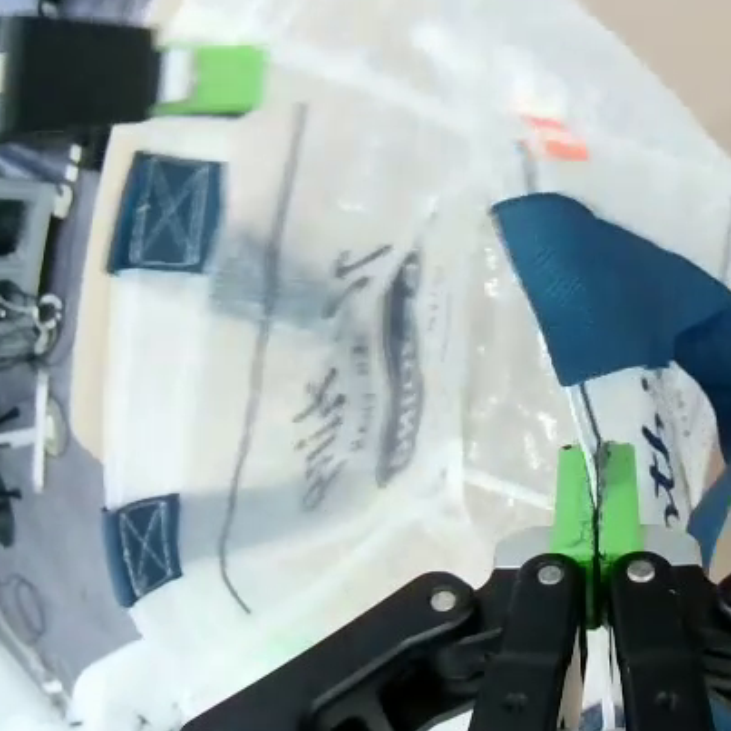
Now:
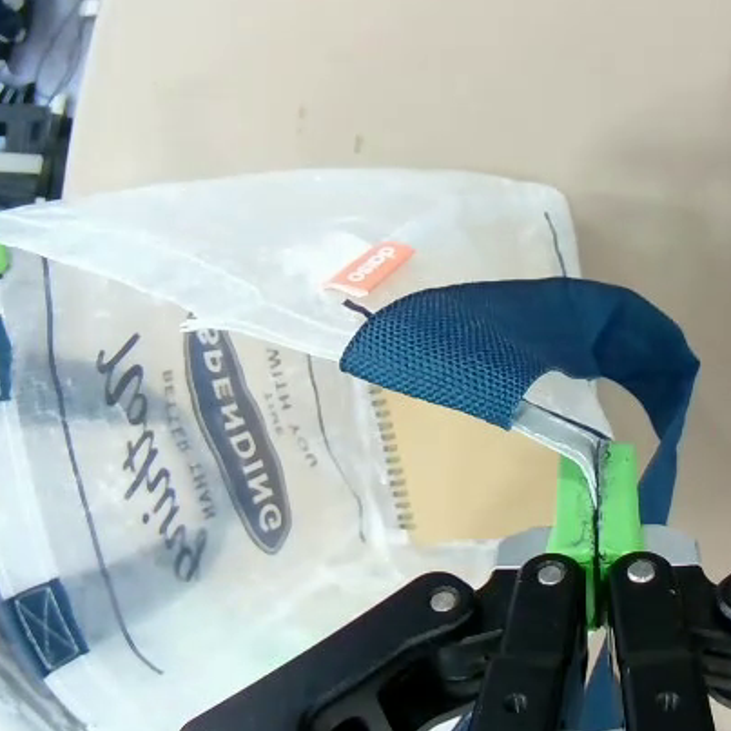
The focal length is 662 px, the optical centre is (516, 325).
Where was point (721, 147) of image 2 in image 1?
out of view
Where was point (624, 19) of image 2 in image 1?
[695, 36]
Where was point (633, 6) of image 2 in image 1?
[705, 25]
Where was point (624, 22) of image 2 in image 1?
[695, 40]
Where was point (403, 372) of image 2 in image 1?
moved
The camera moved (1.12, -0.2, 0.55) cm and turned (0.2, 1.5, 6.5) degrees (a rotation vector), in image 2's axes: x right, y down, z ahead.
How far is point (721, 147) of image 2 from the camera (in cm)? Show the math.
Match in image 1: out of view, so can't triangulate
Depth by eye ≈ 28.5 cm
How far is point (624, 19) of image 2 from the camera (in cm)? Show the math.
Match in image 1: (695, 36)
Lens distortion: too large to triangulate
Depth by eye ≈ 29.6 cm
